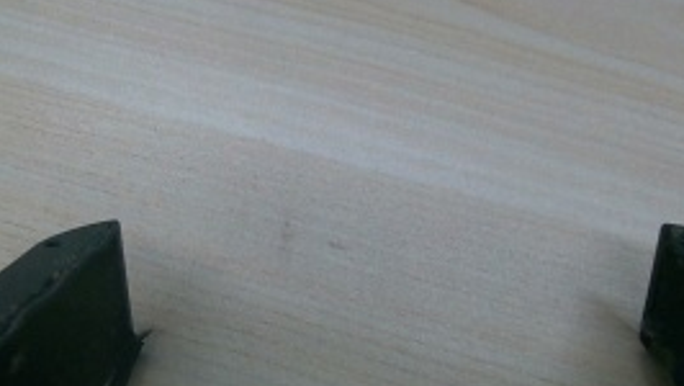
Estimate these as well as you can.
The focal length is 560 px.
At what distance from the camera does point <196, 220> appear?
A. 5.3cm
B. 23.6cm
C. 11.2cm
C.

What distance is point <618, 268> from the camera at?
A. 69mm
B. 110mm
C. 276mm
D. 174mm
B.

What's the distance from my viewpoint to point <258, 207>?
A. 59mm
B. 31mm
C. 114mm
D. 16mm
C.

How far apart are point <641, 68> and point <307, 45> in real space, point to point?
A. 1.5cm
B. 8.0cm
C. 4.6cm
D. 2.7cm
B.

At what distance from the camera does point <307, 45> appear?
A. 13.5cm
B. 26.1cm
A.

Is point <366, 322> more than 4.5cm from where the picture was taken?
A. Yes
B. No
A.

